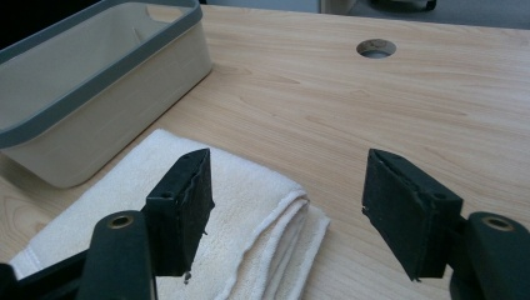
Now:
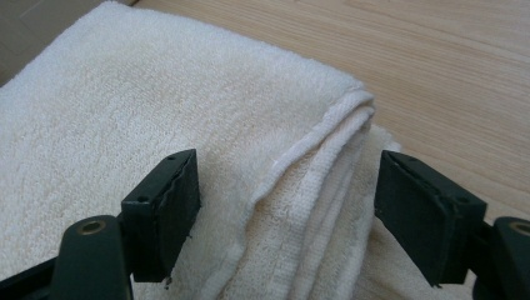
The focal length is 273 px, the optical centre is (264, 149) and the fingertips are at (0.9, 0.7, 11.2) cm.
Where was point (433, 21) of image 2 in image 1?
[361, 132]
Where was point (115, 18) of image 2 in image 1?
[167, 144]
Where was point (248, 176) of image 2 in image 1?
[240, 238]
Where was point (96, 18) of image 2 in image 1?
[154, 143]
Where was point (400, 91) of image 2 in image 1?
[339, 180]
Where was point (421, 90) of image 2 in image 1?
[351, 180]
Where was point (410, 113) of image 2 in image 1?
[343, 196]
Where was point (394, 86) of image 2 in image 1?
[335, 176]
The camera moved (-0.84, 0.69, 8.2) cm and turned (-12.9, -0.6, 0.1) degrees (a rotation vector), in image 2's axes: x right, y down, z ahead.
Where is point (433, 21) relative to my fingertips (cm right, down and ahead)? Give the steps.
Same point in image 1: (361, 132)
Lens distortion: small
Corrected for the turn = (361, 132) rotated by (12.9, 0.6, -0.1) degrees = (368, 68)
Parallax in x = 368 - 433 = -65 px
Pixels from centre = 368 - 264 = 104 px
Depth = (focal length * move right - pixels from centre * move ahead) / parallax = (273 * (-0.84) - 104 * 8.2) / (-65) = (-229.32 - 852.8) / (-65) = -1082.12 / (-65) = 16.6 cm
Right of the camera ~ 10.4 cm
Down from the camera ~ -7.9 cm
From the fingertips = (right, down, depth) - fingertips = (10.4, -7.9, 16.6) - (0.9, 0.7, 11.2) = (9.5, -8.6, 5.4) cm
Would the fingertips close on that exact spot? no
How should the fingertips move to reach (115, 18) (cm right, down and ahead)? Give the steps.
Same point in image 1: (167, 144)
Lens distortion: small
Corrected for the turn = (167, 144) rotated by (12.9, 0.6, -0.1) degrees = (167, 82)
Parallax in y = 82 - 18 = 64 px
Pixels from centre = 82 - 149 = -67 px
Depth = (focal length * move down - pixels from centre * move ahead) / parallax = (273 * 0.69 - (-67) * 8.2) / 64 = (188.37 - (-549.4)) / 64 = 737.77 / 64 = 11.5 cm
Right of the camera = (x - centre x) * depth / focal length = (115 - 264) * 11.5 / 273 = -6.3 cm
Down from the camera = (y - centre y) * depth / focal length = (18 - 149) * 11.5 / 273 = -5.5 cm
From the fingertips = (right, down, depth) - fingertips = (-6.3, -5.5, 11.5) - (0.9, 0.7, 11.2) = (-7.2, -6.2, 0.3) cm
Would the fingertips close on that exact spot? no
